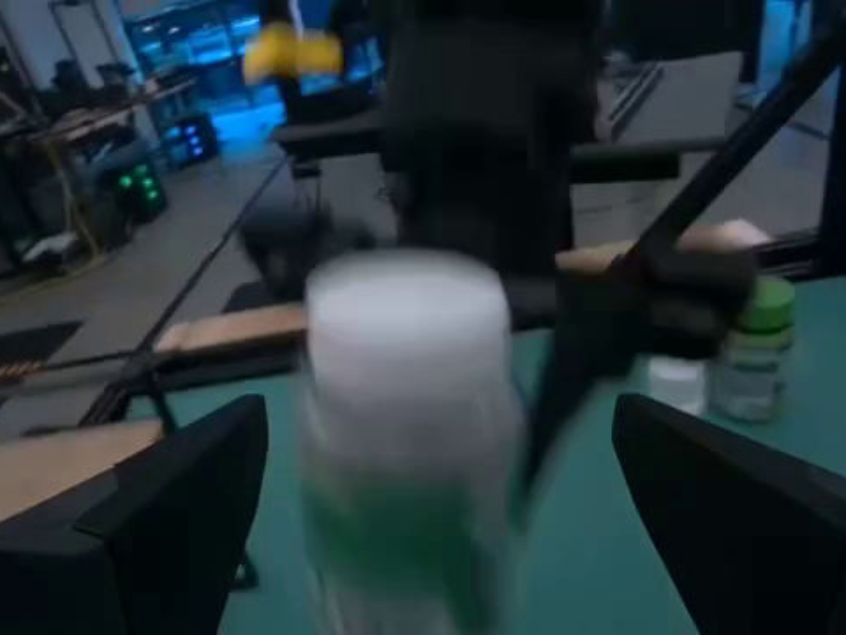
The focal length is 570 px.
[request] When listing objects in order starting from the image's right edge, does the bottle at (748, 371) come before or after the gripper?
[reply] before
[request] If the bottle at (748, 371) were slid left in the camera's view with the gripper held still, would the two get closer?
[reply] yes
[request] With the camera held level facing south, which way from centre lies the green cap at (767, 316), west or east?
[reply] west
